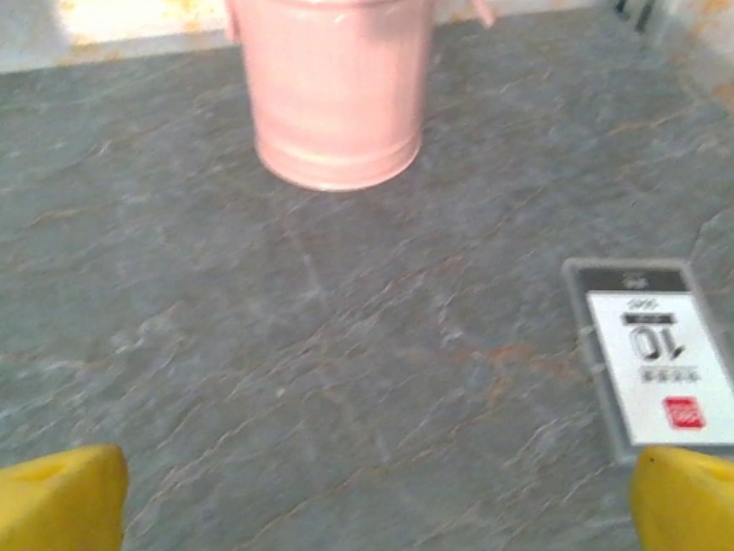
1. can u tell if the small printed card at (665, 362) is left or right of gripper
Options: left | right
right
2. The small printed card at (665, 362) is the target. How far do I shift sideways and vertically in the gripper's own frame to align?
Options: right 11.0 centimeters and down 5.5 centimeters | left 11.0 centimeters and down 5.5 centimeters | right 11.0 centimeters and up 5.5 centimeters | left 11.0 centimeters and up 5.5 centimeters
right 11.0 centimeters and down 5.5 centimeters
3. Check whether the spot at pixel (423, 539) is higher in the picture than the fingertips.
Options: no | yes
no
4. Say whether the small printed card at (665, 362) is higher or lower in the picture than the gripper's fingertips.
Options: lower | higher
higher
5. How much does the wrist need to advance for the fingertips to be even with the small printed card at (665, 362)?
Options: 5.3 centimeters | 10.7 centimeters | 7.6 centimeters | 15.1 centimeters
10.7 centimeters
